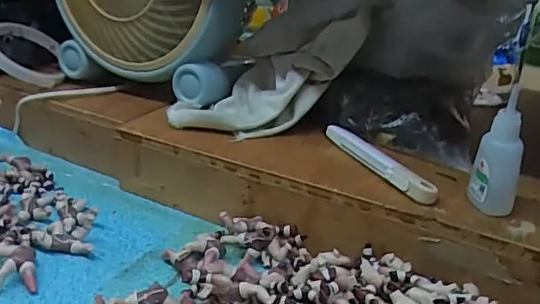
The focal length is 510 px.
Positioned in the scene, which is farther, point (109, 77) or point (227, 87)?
point (109, 77)

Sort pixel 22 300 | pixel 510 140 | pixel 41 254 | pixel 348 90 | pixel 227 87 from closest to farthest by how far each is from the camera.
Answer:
1. pixel 510 140
2. pixel 22 300
3. pixel 41 254
4. pixel 348 90
5. pixel 227 87

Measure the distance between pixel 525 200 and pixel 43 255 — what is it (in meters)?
0.338

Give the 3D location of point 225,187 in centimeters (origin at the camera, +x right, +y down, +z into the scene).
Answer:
(-3.5, 2.8, 40.0)

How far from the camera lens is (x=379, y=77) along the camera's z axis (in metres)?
0.402

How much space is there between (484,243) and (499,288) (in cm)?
3.1

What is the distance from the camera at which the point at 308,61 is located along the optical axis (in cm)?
41.9

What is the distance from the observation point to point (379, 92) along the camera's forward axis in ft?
1.328

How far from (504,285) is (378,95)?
17.0 cm

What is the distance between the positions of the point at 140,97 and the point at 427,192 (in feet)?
1.044

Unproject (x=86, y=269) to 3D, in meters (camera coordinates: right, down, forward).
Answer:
(-0.132, 0.085, 0.365)

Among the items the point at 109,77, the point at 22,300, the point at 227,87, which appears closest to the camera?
the point at 22,300

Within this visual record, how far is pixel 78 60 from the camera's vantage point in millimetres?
574

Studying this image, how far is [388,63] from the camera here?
398mm

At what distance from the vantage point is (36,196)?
44.3 centimetres

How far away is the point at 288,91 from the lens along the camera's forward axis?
42.9 cm

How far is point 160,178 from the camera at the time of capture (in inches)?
17.45

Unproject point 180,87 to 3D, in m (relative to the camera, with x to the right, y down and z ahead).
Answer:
(-0.082, -0.060, 0.467)

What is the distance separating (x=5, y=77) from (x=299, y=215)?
0.374m

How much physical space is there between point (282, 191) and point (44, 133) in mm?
307

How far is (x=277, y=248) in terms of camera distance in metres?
0.357

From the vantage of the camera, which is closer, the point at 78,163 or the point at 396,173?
the point at 396,173

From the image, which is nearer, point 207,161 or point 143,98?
point 207,161
